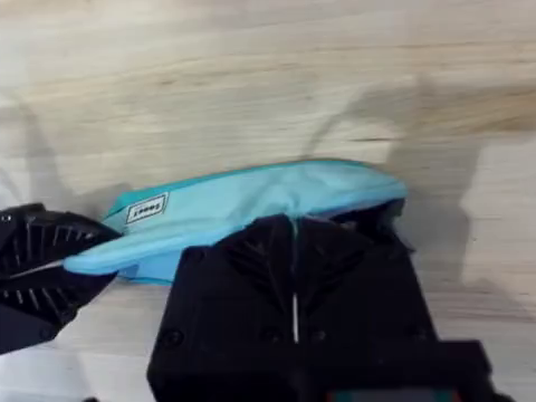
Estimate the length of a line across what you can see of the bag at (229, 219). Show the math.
Physical size ≈ 21.4 cm
Endpoints: (83, 251), (403, 183)
Apparent size = √((403 − 83)² + (251 − 183)²) = 327 px
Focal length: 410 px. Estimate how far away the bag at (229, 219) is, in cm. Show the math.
Distance from the camera = focal length × physical size / apparent size = 410 × 21.4 / 327 = 26.8 cm
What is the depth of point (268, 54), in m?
0.32
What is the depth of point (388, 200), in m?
0.26
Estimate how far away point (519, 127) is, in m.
0.28
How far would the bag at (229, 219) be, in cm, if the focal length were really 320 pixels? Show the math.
Distance from the camera = focal length × physical size / apparent size = 320 × 21.4 / 327 = 20.9 cm
